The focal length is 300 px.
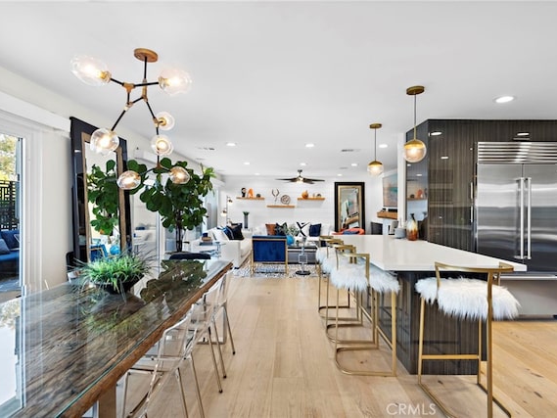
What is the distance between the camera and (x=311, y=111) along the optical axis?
3167 millimetres

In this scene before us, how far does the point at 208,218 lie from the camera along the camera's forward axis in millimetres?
8802

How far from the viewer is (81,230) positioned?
3.06 meters

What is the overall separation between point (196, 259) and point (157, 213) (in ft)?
7.48

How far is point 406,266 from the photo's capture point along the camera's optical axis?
206 cm

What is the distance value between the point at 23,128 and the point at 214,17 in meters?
2.04

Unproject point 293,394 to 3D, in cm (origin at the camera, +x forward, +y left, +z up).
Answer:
(215, -11, -132)

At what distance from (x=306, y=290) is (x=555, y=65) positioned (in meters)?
3.99

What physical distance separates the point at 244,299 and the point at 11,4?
3.83 metres

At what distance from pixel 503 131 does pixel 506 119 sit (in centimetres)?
13

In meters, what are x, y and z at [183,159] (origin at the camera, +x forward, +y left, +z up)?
(6.10, 1.89, 1.00)

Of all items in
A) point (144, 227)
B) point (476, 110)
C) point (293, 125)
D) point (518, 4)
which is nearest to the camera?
point (518, 4)

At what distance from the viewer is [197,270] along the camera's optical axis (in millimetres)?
2596

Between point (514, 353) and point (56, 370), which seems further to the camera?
point (514, 353)

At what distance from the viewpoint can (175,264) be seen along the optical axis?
2852 mm

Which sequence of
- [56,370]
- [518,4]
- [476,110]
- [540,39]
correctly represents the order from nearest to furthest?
[56,370], [518,4], [540,39], [476,110]

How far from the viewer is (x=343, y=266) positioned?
274 centimetres

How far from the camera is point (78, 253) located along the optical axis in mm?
3017

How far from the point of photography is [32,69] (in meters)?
2.32

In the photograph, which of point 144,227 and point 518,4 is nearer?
point 518,4

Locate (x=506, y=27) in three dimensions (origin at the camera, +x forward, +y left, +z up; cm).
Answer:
(167, -129, 103)

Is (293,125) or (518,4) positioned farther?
(293,125)

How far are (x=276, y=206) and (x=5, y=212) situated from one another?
25.2 ft
